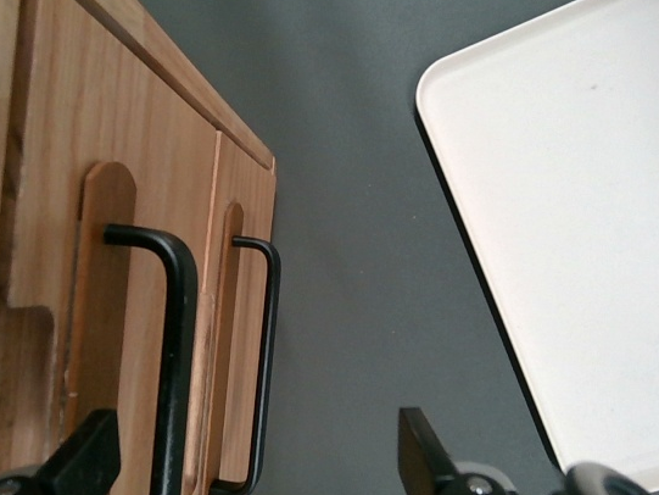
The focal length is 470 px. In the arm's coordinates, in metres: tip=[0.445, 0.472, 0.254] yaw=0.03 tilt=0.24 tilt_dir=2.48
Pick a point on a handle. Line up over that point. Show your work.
Handle: pixel (223, 489)
Going straight down, the gripper lands at: (331, 319)
Gap right in the image ~ -0.060 m
Gap up in the image ~ -0.094 m
Image right, in the arm's axes = (cos(yaw), sin(yaw)) = (cos(0.03), sin(0.03)) = (1.000, 0.030)
Image up, in the arm's axes = (-sin(yaw), cos(yaw)) = (-0.030, 1.000)
Move = gap right * image right + gap up * image up = -0.060 * (1.000, 0.030) + (-0.094) * (-0.030, 1.000) = (-0.057, -0.096) m
Target = tip + move = (0.445, 0.472) + (-0.057, -0.096) = (0.388, 0.376) m
Length of the move = sqrt((-0.057)**2 + (-0.096)**2) = 0.112 m
Lined up already (within 0.02 m)? 0.112 >= 0.02, so no
